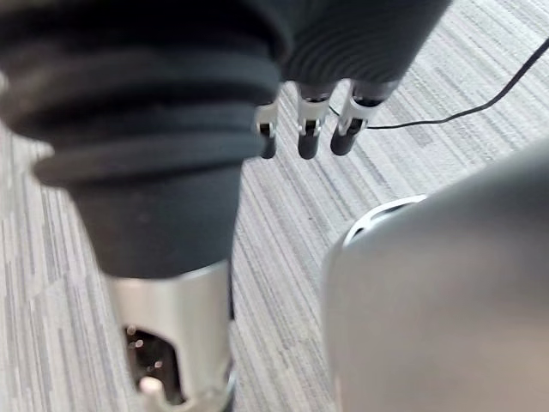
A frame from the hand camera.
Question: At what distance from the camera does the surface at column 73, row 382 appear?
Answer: ~81.5 centimeters

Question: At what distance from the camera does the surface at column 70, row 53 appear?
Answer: ~3.7 centimeters

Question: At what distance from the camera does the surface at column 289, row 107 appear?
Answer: ~71.6 centimeters

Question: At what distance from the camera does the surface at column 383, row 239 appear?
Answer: ~15.2 centimeters

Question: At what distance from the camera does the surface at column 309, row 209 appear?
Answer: ~63.7 centimeters

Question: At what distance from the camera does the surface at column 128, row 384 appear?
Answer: ~73.0 centimeters

